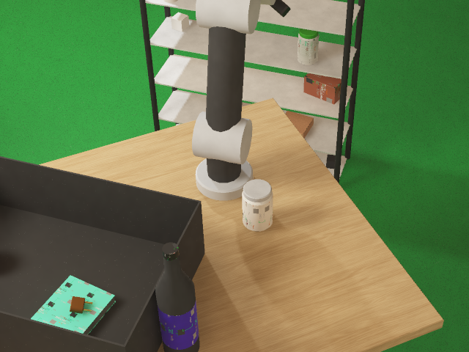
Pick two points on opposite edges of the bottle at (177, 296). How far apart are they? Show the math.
Physical size ≈ 7.3 cm
Opposite edges: (157, 299), (194, 295)
Apparent size = √((194 - 157)² + (299 - 295)²) = 37 px
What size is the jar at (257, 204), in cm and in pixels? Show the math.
Physical size ≈ 12.5 cm
Opposite edges: (257, 179), (257, 231)
Apparent size = 231 - 179 = 52 px
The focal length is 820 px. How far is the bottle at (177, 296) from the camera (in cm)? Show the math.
Depth = focal length × physical size / apparent size = 820 × 7.3 / 37 = 161.8 cm
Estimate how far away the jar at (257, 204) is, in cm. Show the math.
Depth = focal length × physical size / apparent size = 820 × 12.5 / 52 = 197.1 cm
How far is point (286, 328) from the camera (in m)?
1.73
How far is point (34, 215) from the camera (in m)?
1.99
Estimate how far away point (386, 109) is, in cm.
349.9
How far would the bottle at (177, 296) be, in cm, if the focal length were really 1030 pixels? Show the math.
Depth = focal length × physical size / apparent size = 1030 × 7.3 / 37 = 203.2 cm
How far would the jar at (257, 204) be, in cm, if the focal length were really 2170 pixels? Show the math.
Depth = focal length × physical size / apparent size = 2170 × 12.5 / 52 = 521.6 cm
